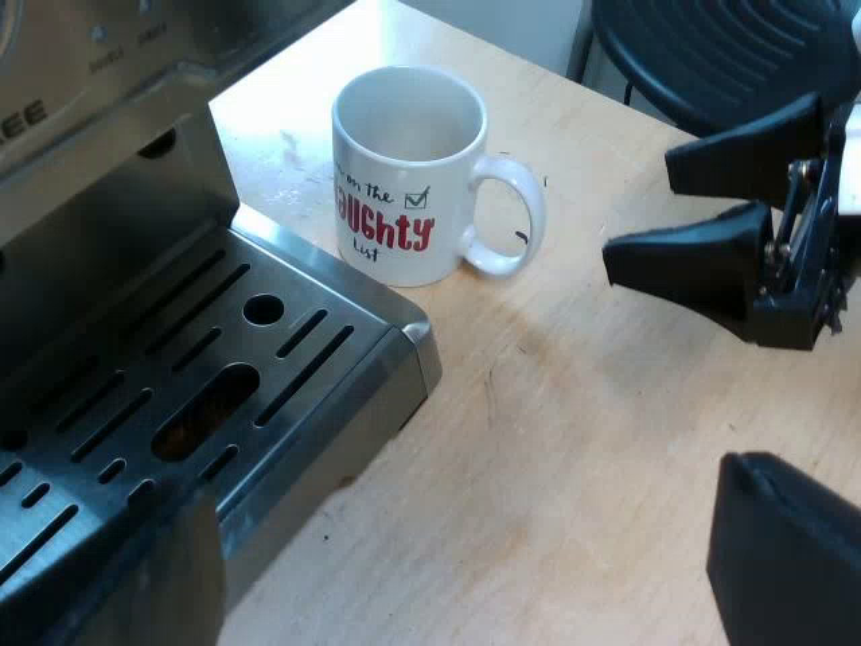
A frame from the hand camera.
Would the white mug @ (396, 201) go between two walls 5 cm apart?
No
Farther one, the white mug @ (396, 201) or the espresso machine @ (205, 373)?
The white mug
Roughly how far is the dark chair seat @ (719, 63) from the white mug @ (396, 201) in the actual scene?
68.4 cm
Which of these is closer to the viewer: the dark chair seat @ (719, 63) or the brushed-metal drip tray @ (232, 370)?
The brushed-metal drip tray
